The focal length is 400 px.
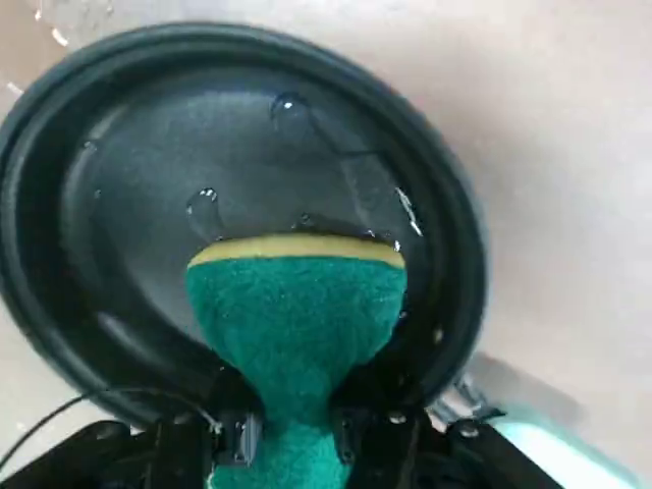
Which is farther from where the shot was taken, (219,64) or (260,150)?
(260,150)

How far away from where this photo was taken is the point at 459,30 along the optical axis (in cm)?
11.5

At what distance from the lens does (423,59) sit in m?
0.119

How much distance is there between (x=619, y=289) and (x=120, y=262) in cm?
19.4

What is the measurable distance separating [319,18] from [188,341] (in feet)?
0.447

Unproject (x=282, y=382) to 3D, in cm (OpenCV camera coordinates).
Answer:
(-1.4, 4.1, 12.2)

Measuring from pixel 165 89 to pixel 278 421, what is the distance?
0.109m

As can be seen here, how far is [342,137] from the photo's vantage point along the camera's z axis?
0.422 ft

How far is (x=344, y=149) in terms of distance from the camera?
0.131 m

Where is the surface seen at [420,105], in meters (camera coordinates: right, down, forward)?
(0.029, -0.046, 0.125)

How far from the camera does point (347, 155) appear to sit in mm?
132

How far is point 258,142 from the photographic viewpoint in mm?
132

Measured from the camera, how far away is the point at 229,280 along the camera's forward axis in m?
0.120

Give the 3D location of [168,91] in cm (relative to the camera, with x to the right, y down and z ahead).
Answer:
(-5.0, -4.9, 12.2)

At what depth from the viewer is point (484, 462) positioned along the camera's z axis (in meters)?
0.087

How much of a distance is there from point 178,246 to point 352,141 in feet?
0.256

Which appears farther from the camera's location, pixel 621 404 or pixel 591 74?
pixel 621 404

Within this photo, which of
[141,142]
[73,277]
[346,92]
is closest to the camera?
[346,92]

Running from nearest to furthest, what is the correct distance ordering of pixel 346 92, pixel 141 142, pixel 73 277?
pixel 346 92, pixel 141 142, pixel 73 277

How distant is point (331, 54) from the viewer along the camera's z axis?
3.88 inches

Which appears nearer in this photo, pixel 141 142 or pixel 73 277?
pixel 141 142

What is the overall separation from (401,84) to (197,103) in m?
0.066
